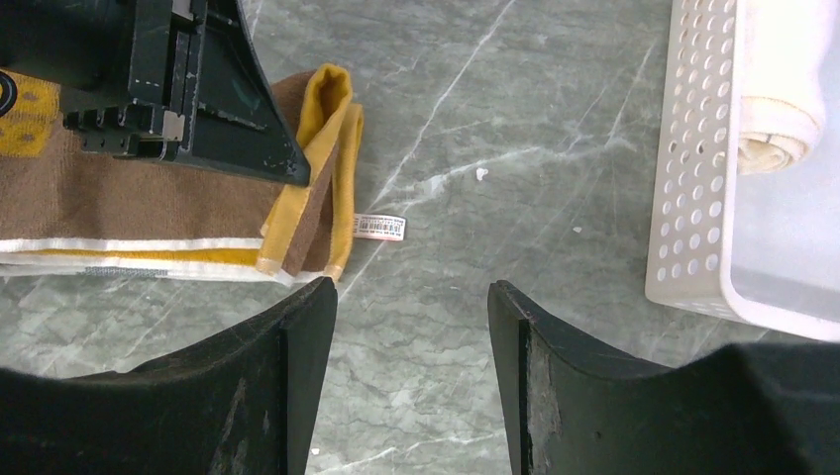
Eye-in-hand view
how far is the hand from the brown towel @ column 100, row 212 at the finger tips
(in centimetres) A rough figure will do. Approximately 22 centimetres
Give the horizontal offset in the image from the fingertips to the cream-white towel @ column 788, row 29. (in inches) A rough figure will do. 9 inches right
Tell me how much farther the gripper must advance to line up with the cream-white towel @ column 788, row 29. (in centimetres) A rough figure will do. Approximately 19 centimetres
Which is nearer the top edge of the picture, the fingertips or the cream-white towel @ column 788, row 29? The cream-white towel @ column 788, row 29
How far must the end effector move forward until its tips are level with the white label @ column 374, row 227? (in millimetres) Approximately 105 millimetres
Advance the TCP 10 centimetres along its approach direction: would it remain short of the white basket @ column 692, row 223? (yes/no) No
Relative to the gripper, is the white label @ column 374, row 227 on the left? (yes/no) Yes
